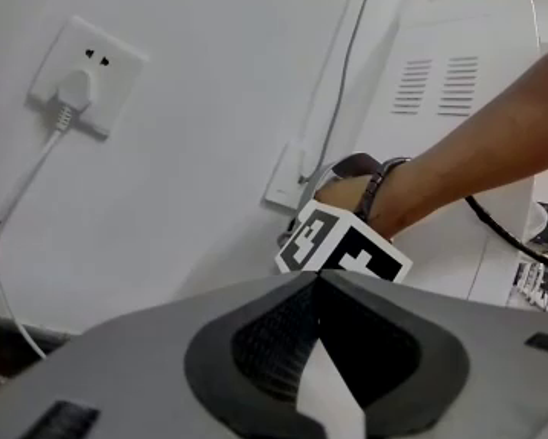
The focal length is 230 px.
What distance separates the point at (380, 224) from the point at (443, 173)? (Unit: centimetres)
7 cm
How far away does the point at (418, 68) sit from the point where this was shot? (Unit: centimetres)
28 cm
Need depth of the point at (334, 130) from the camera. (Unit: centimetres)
34 cm
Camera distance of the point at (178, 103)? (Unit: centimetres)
22 cm
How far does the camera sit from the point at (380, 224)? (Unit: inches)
7 in
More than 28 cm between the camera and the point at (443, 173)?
no
